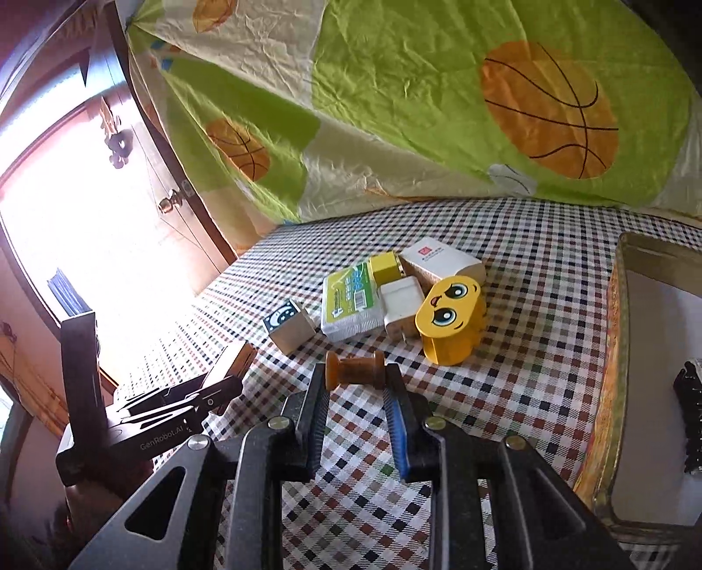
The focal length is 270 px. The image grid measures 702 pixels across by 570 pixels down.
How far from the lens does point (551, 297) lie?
0.176 m

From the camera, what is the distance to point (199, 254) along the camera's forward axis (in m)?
0.802

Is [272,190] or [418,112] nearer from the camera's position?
[418,112]

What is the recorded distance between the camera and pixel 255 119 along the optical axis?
0.368m

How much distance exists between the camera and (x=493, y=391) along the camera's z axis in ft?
0.480

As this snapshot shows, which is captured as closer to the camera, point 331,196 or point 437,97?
point 437,97

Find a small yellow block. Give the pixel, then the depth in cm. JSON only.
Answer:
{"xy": [385, 268], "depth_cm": 23.9}

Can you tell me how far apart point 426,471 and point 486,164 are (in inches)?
12.78

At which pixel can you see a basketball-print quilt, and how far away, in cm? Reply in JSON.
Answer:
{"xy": [438, 109], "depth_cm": 23.8}

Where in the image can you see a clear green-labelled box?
(351, 302)

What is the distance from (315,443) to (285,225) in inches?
22.16

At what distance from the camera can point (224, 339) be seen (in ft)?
1.040

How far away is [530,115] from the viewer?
18.3cm

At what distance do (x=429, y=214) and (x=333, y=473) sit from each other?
0.329m

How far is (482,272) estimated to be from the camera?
20.6cm

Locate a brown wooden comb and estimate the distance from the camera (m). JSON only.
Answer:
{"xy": [354, 369], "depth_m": 0.123}

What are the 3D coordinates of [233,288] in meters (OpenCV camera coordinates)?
(-0.208, -0.023, 0.433)

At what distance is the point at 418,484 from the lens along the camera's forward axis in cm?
12.2

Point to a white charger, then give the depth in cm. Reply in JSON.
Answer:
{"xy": [402, 302], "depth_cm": 21.1}

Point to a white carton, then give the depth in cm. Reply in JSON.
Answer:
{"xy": [441, 260], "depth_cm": 22.4}

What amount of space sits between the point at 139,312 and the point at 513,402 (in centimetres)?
122.8

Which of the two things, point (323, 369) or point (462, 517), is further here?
point (323, 369)

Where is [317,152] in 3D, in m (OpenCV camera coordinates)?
(-0.058, -0.238, 0.382)
